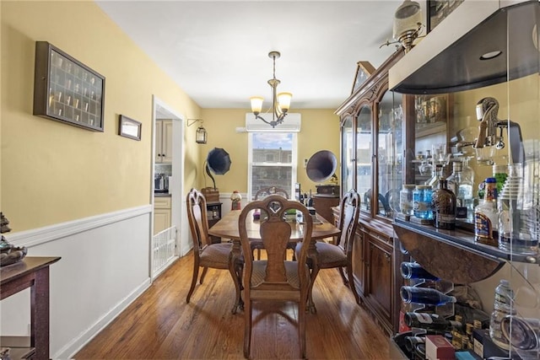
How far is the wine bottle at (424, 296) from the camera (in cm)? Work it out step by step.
Edge pixels: (400, 294), (456, 298)
Physical size ≈ 24.9 cm
Size in the image = √((456 - 400)² + (298 - 294)²) = 56 px
Focal length ≈ 260 px
Distance from the camera = focal length · physical size / size in the image = 260 · 24.9 / 56 = 115.6 cm
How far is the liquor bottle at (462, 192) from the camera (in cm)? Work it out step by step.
Edge pixels: (464, 159), (463, 220)
Physical size ≈ 26.8 cm
Size in the image = √((464 - 463)² + (220 - 159)²) = 61 px
Distance from the camera = focal length · physical size / size in the image = 260 · 26.8 / 61 = 114.2 cm
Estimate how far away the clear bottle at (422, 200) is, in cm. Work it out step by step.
Edge pixels: (423, 185), (422, 219)
Physical size ≈ 15.2 cm
Size in the image = √((423 - 422)² + (219 - 185)²) = 34 px
Distance from the camera = focal length · physical size / size in the image = 260 · 15.2 / 34 = 116.2 cm
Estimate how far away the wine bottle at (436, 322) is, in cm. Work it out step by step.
Edge pixels: (404, 319), (462, 324)
Physical size ≈ 24.5 cm
Size in the image = √((462 - 404)² + (324 - 319)²) = 58 px
Distance from the camera = focal length · physical size / size in the image = 260 · 24.5 / 58 = 109.8 cm
